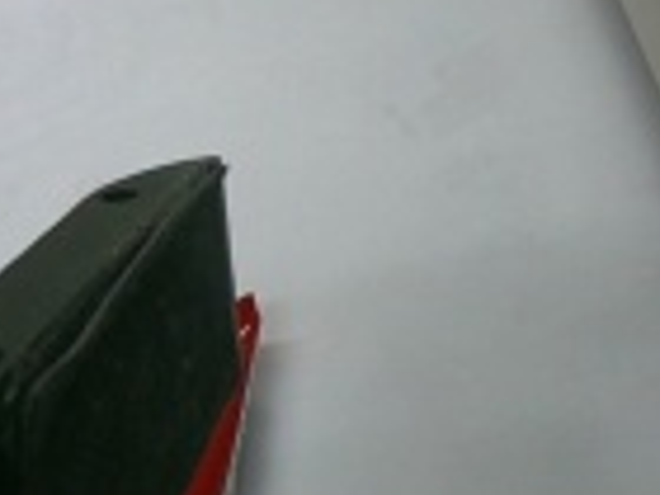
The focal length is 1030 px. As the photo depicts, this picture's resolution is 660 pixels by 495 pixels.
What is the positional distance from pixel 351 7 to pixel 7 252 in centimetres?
9.0

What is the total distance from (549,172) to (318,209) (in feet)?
0.146

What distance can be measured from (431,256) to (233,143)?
0.055 m

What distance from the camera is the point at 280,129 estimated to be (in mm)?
218

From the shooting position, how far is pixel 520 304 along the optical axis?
6.88 inches

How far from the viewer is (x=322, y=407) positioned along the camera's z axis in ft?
0.566

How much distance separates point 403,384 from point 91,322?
9.9 centimetres

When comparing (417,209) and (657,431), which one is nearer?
(657,431)

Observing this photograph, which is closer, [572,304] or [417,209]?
[572,304]

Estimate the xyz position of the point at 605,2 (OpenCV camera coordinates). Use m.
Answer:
(0.062, -0.055, 0.220)

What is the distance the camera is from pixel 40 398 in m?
0.071

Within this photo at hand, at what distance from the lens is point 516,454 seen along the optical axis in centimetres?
15.8

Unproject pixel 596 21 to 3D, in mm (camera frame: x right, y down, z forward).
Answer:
(59, -50, 217)

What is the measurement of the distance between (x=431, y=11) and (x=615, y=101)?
5.3 cm

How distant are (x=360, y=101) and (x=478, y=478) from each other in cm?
9.1

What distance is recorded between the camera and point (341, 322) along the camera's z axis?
7.18 inches

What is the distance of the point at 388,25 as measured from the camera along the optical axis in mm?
232

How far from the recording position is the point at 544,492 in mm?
153

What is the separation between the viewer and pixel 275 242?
198 millimetres

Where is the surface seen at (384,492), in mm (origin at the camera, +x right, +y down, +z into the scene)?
(9, 37, 160)
